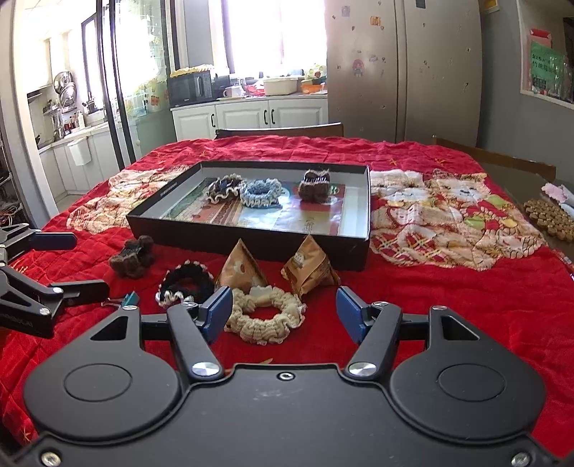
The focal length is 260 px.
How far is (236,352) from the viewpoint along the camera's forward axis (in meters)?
0.20

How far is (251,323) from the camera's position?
204 millimetres

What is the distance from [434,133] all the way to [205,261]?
1.47m

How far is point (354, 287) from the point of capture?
250mm

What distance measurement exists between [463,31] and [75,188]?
13.659 ft

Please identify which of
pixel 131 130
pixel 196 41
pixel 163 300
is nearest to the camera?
pixel 163 300

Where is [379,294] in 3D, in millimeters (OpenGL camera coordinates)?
(90, -65, -239)

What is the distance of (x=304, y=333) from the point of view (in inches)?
8.22

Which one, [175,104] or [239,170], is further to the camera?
[175,104]

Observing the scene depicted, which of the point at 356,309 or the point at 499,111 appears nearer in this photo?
the point at 356,309

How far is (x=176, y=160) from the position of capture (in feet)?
2.11

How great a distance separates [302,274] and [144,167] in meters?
0.60

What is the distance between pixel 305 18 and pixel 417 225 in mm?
2252

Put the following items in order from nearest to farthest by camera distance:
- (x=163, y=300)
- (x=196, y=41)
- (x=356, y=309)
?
(x=356, y=309), (x=163, y=300), (x=196, y=41)

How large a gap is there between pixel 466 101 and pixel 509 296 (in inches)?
56.30

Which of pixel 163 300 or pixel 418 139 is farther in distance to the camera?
pixel 418 139

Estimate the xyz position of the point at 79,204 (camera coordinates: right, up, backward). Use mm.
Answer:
(-469, 48, -477)

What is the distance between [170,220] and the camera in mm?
305

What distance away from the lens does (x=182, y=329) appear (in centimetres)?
7.3

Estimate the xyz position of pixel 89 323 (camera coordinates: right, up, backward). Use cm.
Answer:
(-20.8, -10.4, -21.5)

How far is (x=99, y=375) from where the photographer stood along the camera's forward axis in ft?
0.14

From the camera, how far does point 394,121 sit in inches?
52.05

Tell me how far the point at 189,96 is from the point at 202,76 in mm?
219
